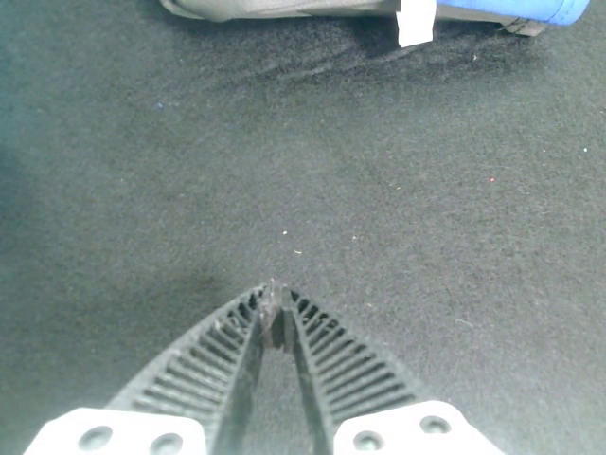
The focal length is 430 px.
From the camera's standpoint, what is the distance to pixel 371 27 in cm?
19.8

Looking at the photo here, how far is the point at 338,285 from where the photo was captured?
0.536ft

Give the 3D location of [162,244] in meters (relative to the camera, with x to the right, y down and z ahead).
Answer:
(-0.051, 0.009, 0.162)

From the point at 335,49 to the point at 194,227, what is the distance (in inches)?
3.98

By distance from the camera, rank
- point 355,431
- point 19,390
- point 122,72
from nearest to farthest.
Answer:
point 355,431, point 19,390, point 122,72

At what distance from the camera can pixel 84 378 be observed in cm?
14.6

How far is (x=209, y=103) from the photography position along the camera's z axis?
0.180 meters

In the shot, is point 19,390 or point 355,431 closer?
point 355,431

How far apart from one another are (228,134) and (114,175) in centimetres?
4.7

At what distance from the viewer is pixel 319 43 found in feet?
0.635

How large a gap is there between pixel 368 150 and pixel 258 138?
4.6 cm

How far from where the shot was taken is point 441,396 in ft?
0.510

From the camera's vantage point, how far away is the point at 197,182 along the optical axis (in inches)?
6.68

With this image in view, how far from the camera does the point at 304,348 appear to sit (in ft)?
0.325

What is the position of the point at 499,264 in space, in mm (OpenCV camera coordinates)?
(80, 17, 172)

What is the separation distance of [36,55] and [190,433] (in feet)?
0.574

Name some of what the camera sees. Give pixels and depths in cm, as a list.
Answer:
- black table [426, 189]: 17.8 cm
